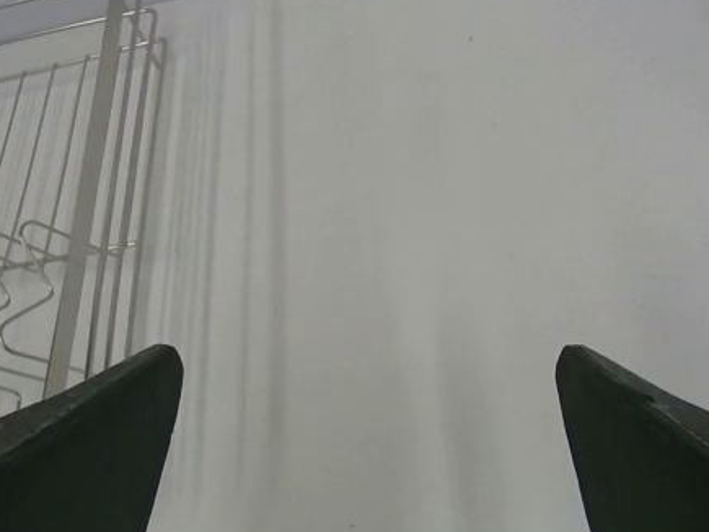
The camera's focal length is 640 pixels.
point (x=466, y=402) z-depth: 13.8 inches
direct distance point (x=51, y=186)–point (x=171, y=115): 4.2 inches
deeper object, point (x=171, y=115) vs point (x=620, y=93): point (x=171, y=115)
